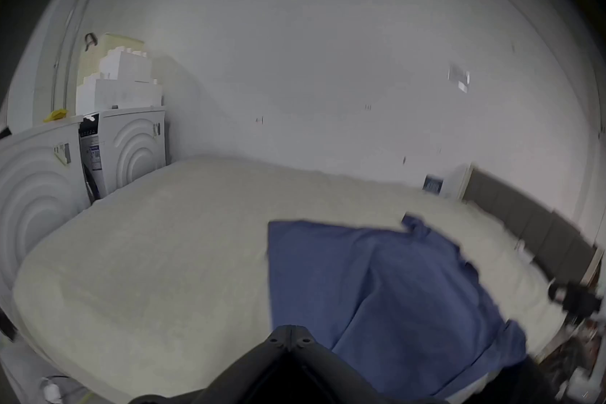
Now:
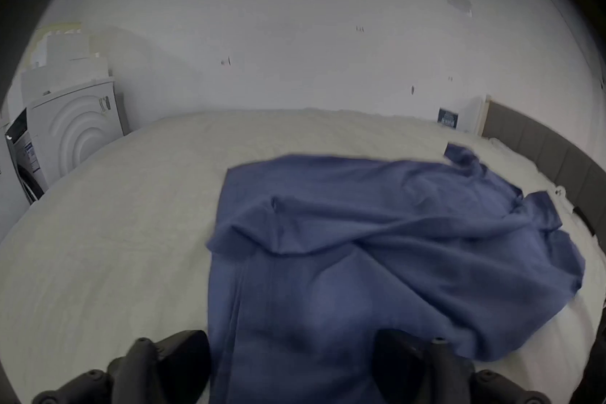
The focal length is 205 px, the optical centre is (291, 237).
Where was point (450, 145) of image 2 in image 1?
[406, 214]
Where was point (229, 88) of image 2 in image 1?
[258, 142]
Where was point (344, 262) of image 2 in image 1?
[316, 268]
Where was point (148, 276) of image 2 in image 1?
[238, 262]
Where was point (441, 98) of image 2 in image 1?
[428, 166]
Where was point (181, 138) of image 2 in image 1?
[229, 186]
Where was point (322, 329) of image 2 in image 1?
[306, 284]
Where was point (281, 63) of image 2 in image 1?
[301, 129]
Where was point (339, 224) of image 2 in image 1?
[317, 255]
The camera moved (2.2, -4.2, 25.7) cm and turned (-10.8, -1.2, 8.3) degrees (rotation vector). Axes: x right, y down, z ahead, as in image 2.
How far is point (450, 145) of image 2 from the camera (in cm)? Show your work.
Same point in image 1: (406, 214)
Lens distortion: too large to triangulate
Depth ≈ 35.1 cm
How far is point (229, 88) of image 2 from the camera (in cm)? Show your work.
Same point in image 1: (258, 142)
Lens distortion: too large to triangulate
Depth ≈ 80.9 cm
